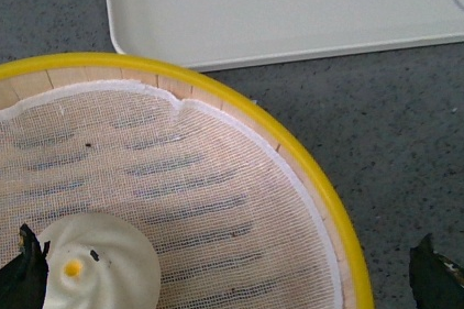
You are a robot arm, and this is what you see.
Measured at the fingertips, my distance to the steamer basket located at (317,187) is 0.086 meters.
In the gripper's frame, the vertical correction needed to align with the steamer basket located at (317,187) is 0.024 meters down.
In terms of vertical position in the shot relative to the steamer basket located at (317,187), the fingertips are further down.
